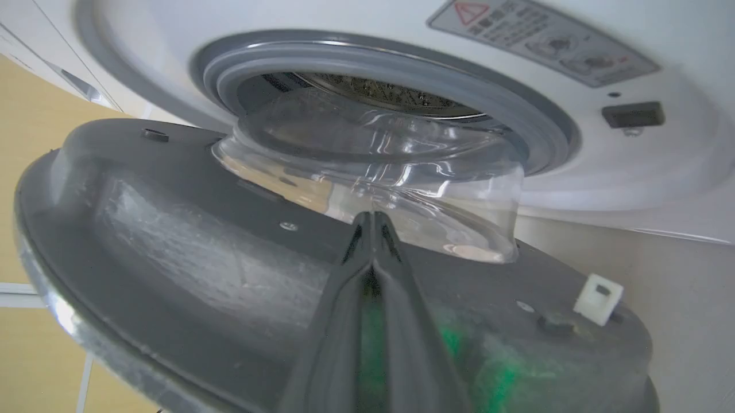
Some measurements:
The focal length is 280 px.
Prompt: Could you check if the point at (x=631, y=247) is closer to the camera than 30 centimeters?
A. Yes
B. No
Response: B

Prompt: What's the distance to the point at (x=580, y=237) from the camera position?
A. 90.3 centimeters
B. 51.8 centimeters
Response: B

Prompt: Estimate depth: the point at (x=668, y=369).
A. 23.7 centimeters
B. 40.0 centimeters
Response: B

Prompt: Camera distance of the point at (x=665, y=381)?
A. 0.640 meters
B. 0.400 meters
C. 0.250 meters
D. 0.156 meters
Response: B

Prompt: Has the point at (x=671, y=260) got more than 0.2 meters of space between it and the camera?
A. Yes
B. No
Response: A

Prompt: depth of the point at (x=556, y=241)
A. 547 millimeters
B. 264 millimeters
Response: A

